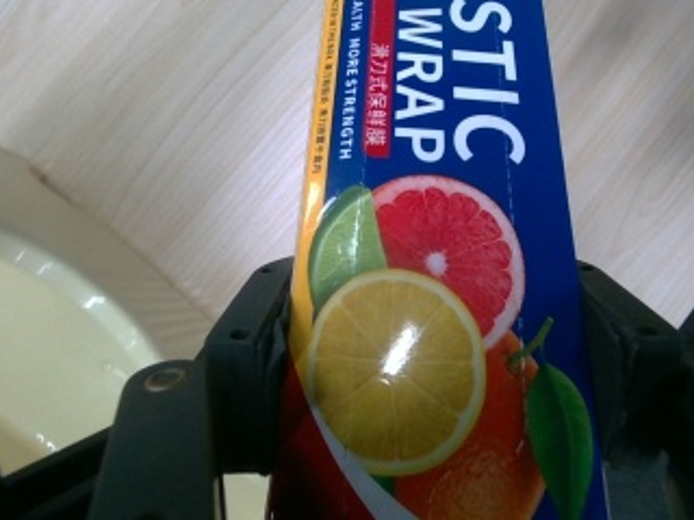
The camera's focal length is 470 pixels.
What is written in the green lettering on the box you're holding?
The large lettering on the box is white, not green, and the visible part reads "STIC WRAP".

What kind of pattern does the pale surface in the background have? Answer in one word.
Woodgrain

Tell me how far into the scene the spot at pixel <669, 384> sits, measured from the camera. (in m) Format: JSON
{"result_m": 0.07}

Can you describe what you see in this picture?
A mostly blue box with pictures of citrus fruit is between black gripper fingers, above a pale wood-grain surface with part of a cream-coloured round object at the left.

